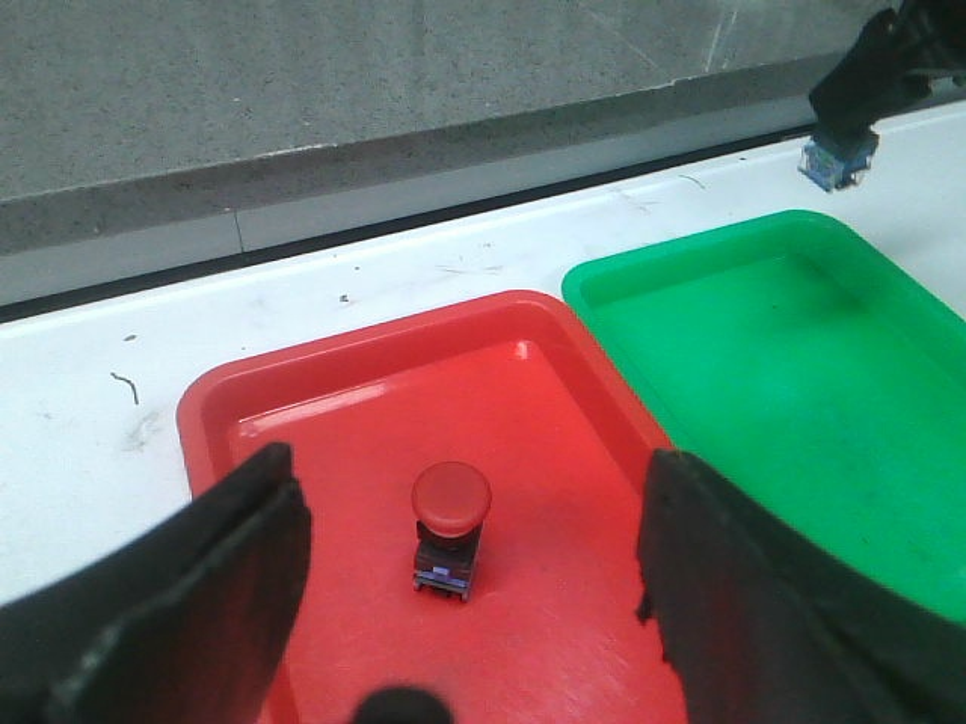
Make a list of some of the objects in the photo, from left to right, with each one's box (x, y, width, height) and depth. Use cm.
red tray: [178, 291, 507, 433], 49.6 cm
red push button: [412, 462, 80, 76], 34.5 cm
green tray: [563, 211, 403, 413], 53.6 cm

